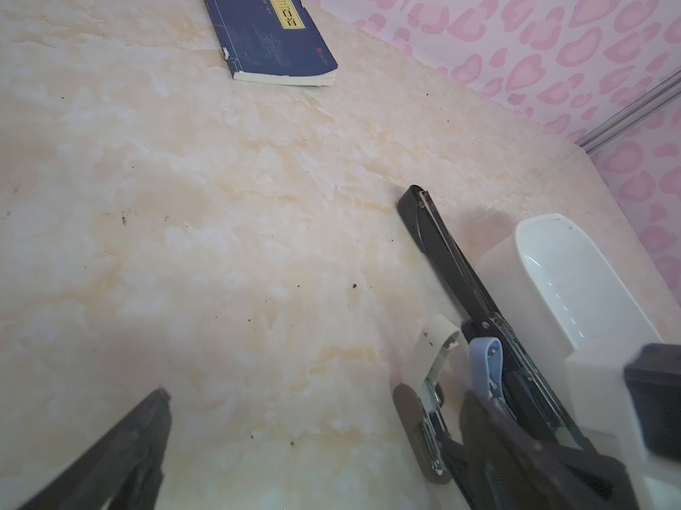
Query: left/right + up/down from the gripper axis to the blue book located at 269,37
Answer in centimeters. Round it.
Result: left 5 cm; up 11 cm
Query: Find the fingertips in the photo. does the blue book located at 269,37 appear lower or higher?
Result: higher
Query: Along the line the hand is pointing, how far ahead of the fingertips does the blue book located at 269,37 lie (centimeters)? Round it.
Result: 37 cm
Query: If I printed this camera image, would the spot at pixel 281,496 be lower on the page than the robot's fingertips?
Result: yes
